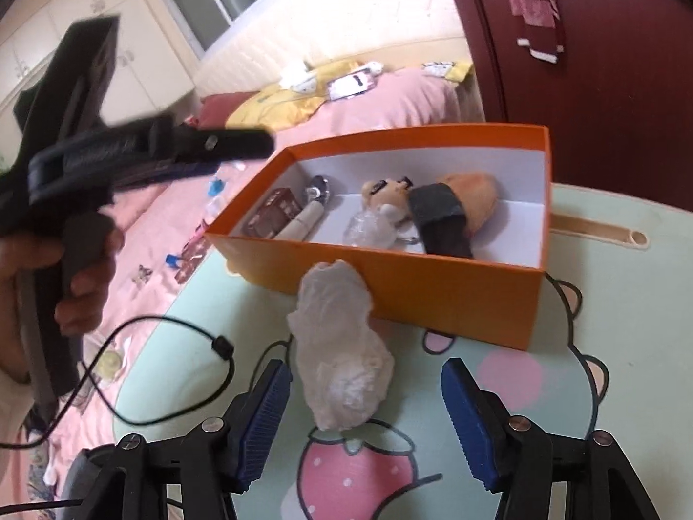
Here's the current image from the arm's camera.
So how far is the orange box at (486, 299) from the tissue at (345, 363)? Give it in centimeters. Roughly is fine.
roughly 8 cm
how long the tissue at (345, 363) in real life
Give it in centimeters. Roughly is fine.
I'd say 9 cm.
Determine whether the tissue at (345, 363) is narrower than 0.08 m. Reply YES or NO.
YES
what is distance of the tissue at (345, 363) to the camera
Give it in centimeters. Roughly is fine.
About 15 cm.
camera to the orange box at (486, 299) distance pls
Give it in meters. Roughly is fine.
It's roughly 0.13 m from the lens.
